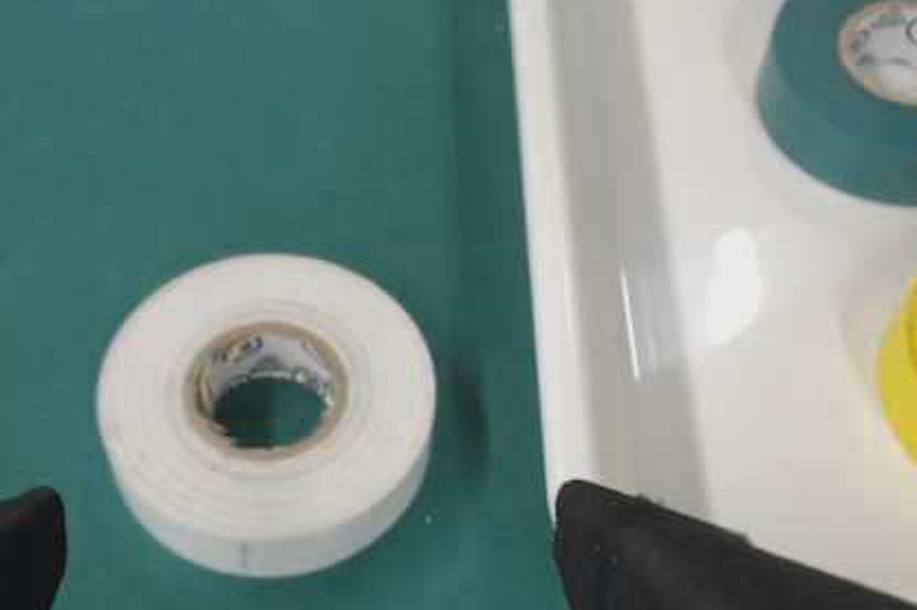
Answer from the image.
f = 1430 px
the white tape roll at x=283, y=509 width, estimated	7 cm.
